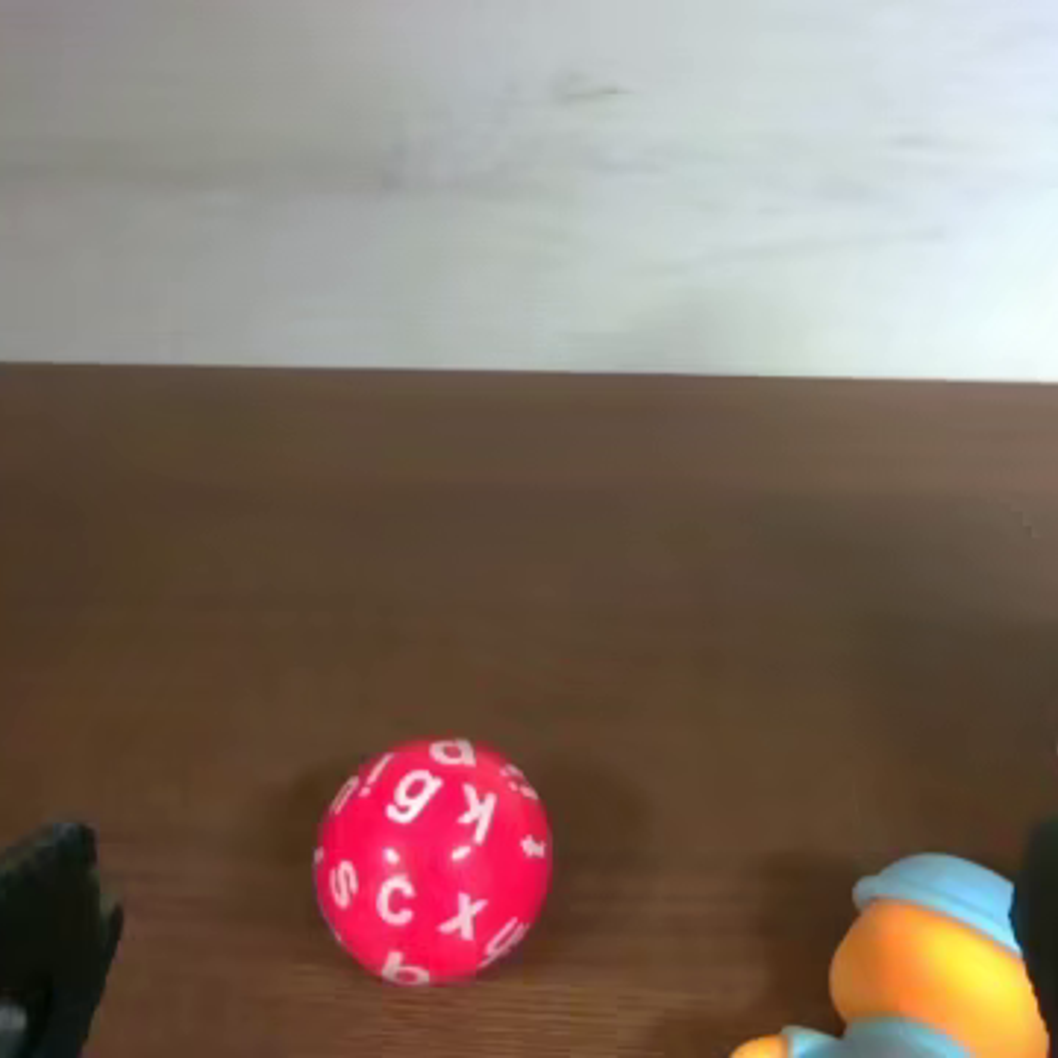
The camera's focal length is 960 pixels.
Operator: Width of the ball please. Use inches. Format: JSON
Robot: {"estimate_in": 2.3}
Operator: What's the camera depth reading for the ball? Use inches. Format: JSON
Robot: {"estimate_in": 9.0}
